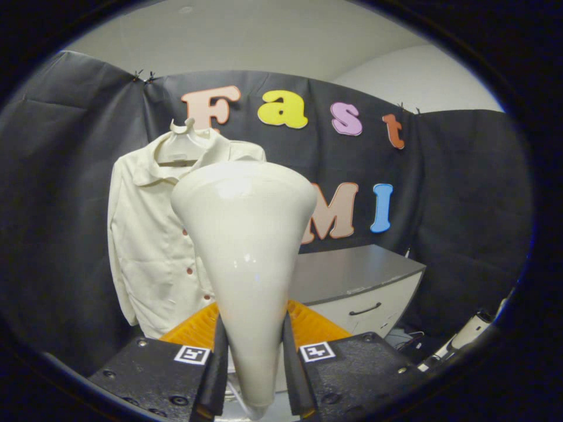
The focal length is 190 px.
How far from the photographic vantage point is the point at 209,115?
2.027 feet

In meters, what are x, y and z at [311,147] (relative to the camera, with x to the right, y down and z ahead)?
(0.127, -0.295, 0.732)

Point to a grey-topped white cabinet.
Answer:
(358, 281)

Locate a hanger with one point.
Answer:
(185,135)

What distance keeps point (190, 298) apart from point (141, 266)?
0.137 meters

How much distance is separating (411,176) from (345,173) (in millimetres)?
523

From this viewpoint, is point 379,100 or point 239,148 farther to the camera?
point 379,100

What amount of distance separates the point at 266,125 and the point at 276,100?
16.1 cm

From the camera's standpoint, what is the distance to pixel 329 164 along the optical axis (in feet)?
2.502

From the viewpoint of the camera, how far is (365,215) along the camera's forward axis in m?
0.851

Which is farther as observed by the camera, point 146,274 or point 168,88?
point 168,88

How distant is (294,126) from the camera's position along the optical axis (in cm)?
70.6

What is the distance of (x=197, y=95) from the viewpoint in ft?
1.931

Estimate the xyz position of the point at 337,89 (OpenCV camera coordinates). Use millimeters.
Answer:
(312, -709, 735)

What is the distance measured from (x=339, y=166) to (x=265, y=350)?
80.6cm

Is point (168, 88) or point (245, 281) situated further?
point (168, 88)

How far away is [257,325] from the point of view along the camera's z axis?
8.7 cm

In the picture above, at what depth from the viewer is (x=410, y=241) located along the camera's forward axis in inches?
38.44

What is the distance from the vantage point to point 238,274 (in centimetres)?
9.3

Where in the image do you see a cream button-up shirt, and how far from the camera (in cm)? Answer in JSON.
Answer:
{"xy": [147, 245], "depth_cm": 32.2}

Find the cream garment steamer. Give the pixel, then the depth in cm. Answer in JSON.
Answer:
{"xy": [247, 245], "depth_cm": 9.7}
